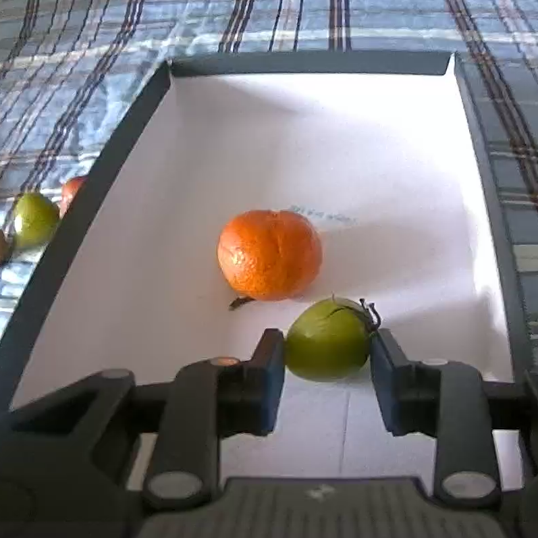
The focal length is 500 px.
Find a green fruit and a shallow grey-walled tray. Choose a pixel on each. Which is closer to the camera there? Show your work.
Green fruit: at (328, 340), depth ≈ 13.9 cm
Shallow grey-walled tray: at (484, 181), depth ≈ 20.4 cm
Compare the depths: 13.9 < 20.4
Answer: green fruit
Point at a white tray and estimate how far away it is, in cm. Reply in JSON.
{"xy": [99, 181], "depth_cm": 21.3}
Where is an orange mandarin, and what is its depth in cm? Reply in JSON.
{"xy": [269, 254], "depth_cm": 18.2}
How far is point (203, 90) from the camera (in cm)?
29.0
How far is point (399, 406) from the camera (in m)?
0.09
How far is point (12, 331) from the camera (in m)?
0.15
